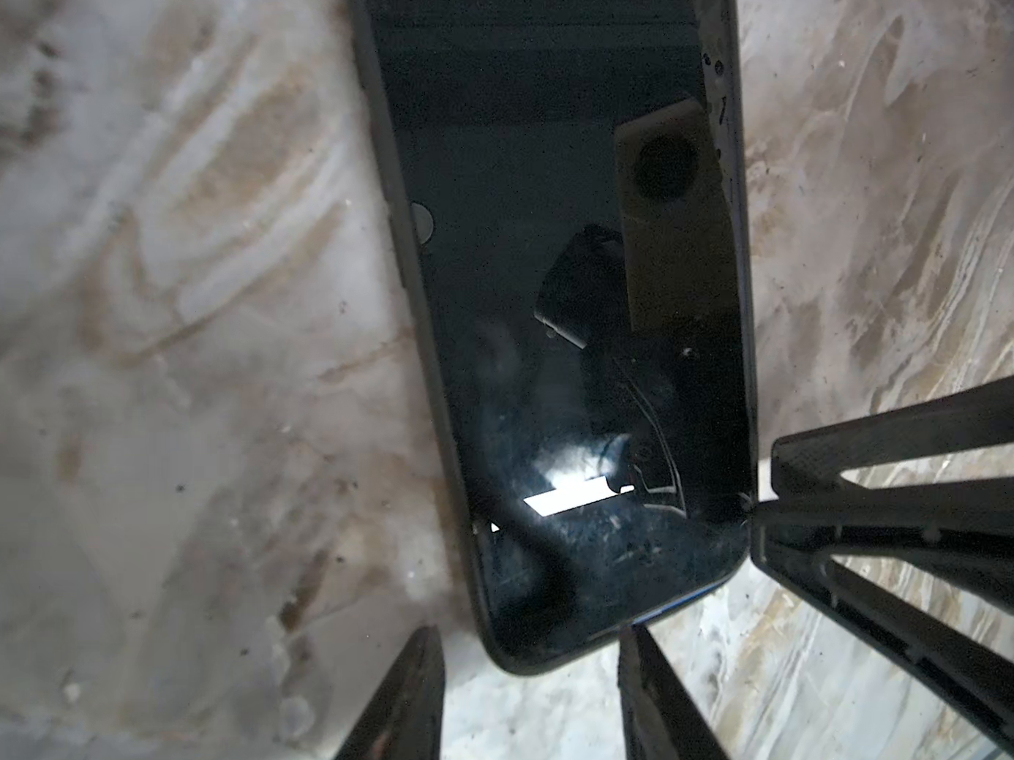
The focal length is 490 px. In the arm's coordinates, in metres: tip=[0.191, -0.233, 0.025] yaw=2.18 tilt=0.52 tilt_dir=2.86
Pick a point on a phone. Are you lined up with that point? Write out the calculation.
Phone: pixel (547, 42)
Spot straight below the gripper: (505, 622)
Error right in the image ~ 0.009 m
Error up in the image ~ 0.109 m
Image right, in the arm's axes = (cos(yaw), sin(yaw)) = (cos(2.18), sin(2.18)) = (-0.572, 0.820)
Image up, in the arm's axes = (-sin(yaw), cos(yaw)) = (-0.820, -0.572)
Move = error right * image right + error up * image up = 0.009 * (-0.572, 0.820) + 0.109 * (-0.820, -0.572) = (-0.095, -0.055) m
New position = tip + move = (0.191, -0.233) + (-0.095, -0.055) = (0.096, -0.288) m
Distance to move = sqrt((-0.095)**2 + (-0.055)**2) = 0.110 m
Lined up (within 0.02 m)? 0.110 >= 0.02, so no
